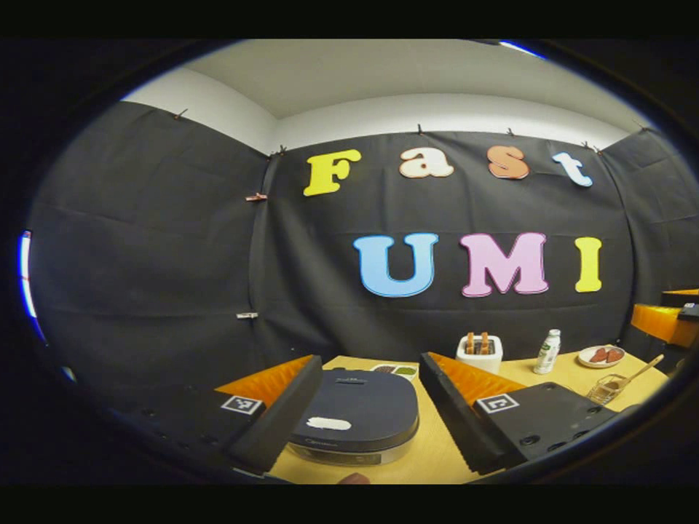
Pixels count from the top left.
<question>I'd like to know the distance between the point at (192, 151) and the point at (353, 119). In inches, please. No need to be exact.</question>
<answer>38</answer>
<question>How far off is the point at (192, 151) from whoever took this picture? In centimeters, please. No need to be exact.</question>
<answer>79</answer>
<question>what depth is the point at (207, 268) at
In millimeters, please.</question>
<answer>896</answer>
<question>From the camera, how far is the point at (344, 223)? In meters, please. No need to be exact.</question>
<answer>1.01</answer>
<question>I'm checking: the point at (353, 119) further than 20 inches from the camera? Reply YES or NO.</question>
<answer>YES</answer>
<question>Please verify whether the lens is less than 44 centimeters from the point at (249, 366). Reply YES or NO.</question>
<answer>NO</answer>
